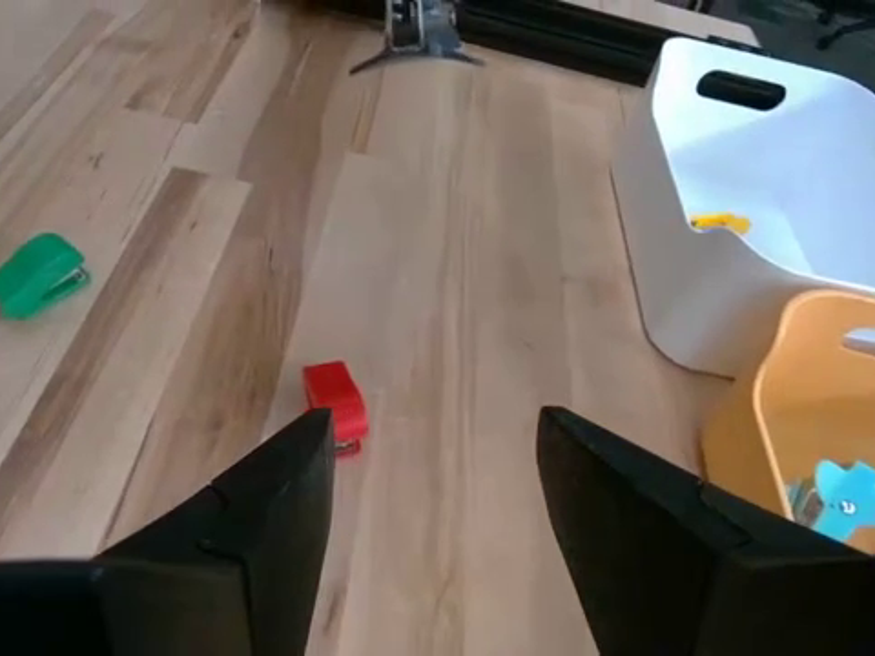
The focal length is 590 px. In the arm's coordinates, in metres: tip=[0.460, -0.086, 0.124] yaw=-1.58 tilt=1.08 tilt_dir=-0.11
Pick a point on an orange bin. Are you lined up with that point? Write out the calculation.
Orange bin: at (841, 401)
Spot straight below the gripper: (353, 614)
Offset right in the picture ~ 0.222 m
Offset up in the picture ~ 0.096 m
Picture right, in the arm's axes = (cos(yaw), sin(yaw)) = (cos(-1.58), sin(-1.58)) = (-0.009, -1.000)
Picture up, in the arm's axes = (-sin(yaw), cos(yaw)) = (1.000, -0.009)
Move = offset right * picture right + offset up * picture up = 0.222 * (-0.009, -1.000) + 0.096 * (1.000, -0.009) = (0.094, -0.223) m
New position = tip + move = (0.460, -0.086) + (0.094, -0.223) = (0.554, -0.309) m
Distance to move = sqrt(0.094**2 + (-0.223)**2) = 0.242 m
Lined up (within 0.02 m)? 0.242 >= 0.02, so no
